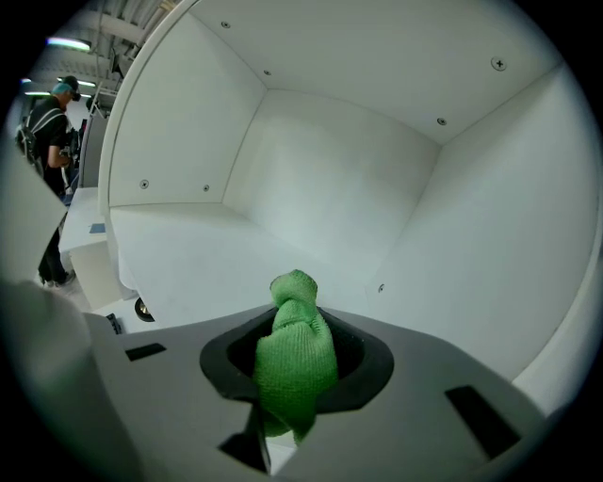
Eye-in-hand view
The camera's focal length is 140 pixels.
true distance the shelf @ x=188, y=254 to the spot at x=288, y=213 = 19.6cm
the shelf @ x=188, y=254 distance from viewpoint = 14.6cm
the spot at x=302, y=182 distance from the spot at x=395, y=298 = 25.3cm
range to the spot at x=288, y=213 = 29.1cm
